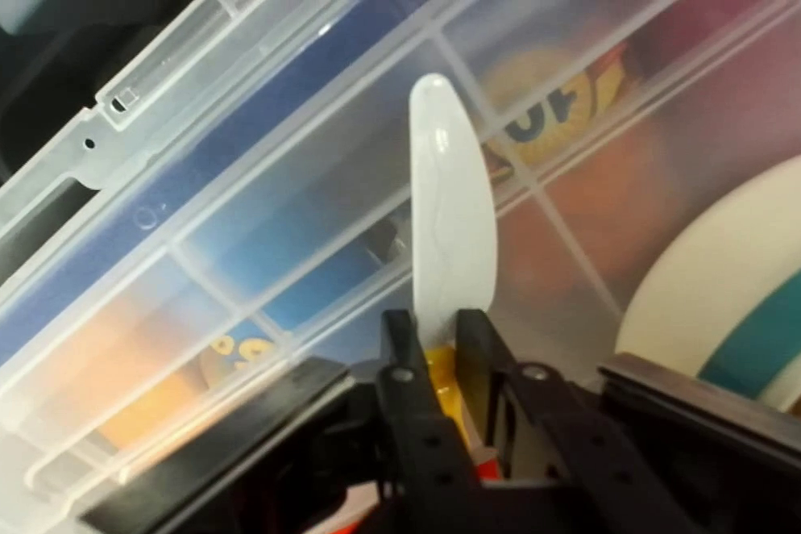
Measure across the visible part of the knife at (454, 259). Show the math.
True size ≈ 2.3 cm
Edges: (412, 260), (496, 259)
Size in the image = √((496 − 412)² + (260 − 259)²) = 84 px
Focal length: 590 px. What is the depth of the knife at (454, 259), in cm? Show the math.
Depth = focal length × true size ÷ size in the image = 590 × 2.3 ÷ 84 = 16.2 cm
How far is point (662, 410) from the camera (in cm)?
11.3
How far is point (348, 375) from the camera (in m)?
0.13
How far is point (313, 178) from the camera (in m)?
0.15
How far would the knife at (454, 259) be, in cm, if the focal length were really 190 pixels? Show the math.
Depth = focal length × true size ÷ size in the image = 190 × 2.3 ÷ 84 = 5.2 cm
